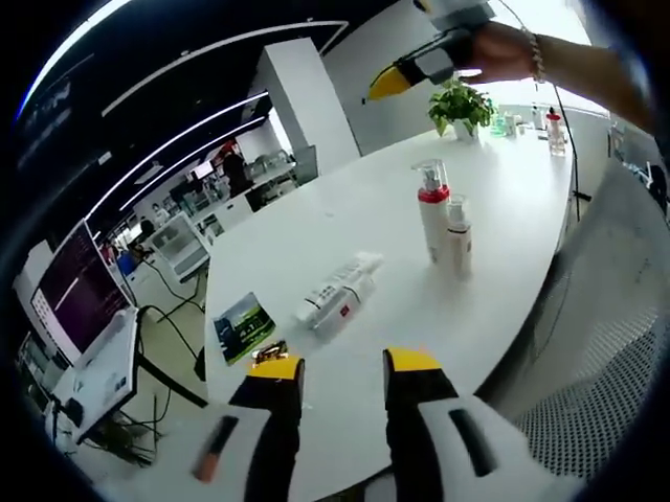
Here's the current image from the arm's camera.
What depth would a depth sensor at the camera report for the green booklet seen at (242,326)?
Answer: 380 mm.
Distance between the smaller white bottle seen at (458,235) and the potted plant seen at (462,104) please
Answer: 992 mm.
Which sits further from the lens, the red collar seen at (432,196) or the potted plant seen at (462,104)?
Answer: The potted plant.
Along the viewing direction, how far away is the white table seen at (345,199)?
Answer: 747 mm.
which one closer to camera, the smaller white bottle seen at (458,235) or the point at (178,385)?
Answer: The smaller white bottle seen at (458,235).
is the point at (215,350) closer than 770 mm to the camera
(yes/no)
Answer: Yes.
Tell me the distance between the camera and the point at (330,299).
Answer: 325 mm.
